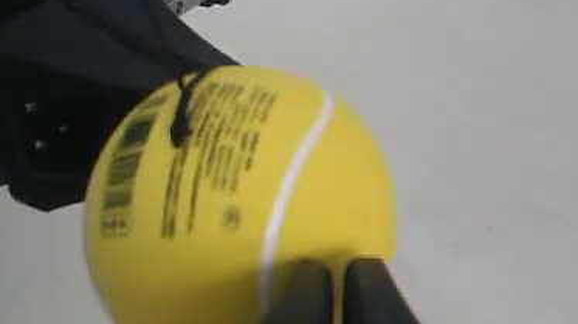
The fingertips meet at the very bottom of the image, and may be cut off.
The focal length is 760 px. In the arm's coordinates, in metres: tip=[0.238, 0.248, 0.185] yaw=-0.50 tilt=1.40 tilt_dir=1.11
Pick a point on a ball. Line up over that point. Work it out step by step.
Ball: pixel (231, 208)
Spot straight below the gripper: (341, 314)
Error right in the image ≈ -0.013 m
Error up in the image ≈ 0.003 m
Image right, in the arm's axes = (cos(yaw), sin(yaw)) = (cos(-0.50), sin(-0.50)) = (0.878, -0.479)
Image up, in the arm's axes = (-sin(yaw), cos(yaw)) = (0.479, 0.878)
Move = error right × image right + error up × image up = -0.013 × (0.878, -0.479) + 0.003 × (0.479, 0.878) = (-0.010, 0.009) m
Target = tip + move = (0.238, 0.248) + (-0.010, 0.009) = (0.228, 0.257) m
Length of the move = √((-0.010)² + 0.009²) = 0.013 m
Lined up before moving (within 0.02 m)? 0.013 < 0.02, so yes
